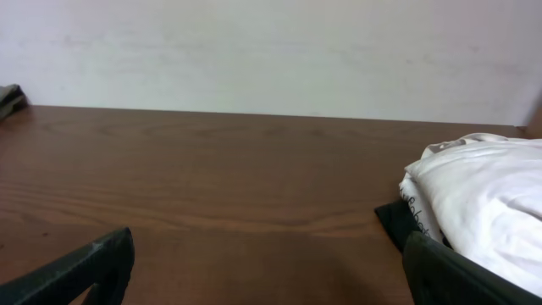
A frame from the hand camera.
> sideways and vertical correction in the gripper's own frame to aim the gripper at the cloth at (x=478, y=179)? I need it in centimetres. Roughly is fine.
Right by 18 cm, down by 5 cm
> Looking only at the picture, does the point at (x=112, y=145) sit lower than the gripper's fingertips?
No
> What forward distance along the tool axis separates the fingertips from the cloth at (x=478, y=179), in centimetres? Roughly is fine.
13 cm
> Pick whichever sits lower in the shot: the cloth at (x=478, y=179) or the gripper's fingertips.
The gripper's fingertips
